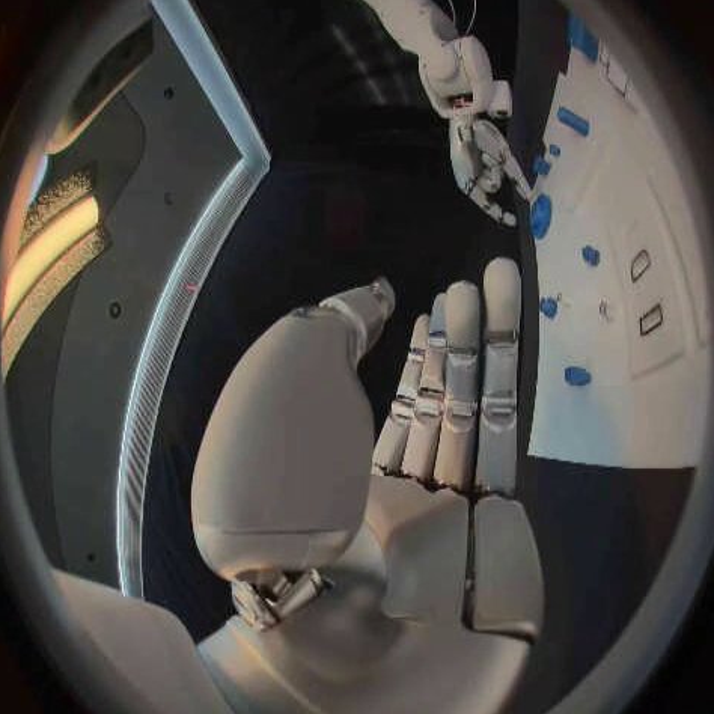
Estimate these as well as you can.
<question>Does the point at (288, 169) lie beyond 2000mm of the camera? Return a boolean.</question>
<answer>false</answer>
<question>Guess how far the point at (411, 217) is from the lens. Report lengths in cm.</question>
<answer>87.3cm</answer>
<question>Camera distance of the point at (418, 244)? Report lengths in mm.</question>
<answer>831mm</answer>
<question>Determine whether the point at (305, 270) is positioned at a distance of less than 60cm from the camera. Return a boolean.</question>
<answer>false</answer>
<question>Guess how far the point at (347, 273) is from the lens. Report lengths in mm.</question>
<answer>851mm</answer>
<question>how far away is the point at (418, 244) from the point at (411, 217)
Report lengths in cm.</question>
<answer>14.2cm</answer>
